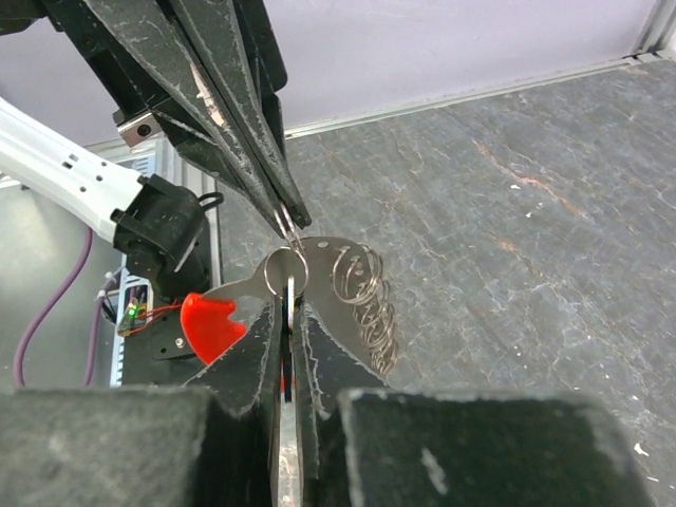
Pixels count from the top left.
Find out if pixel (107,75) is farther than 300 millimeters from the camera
No
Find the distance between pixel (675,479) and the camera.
40.0 centimeters
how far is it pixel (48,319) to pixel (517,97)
71.2 centimeters
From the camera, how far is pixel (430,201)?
59.5 centimeters
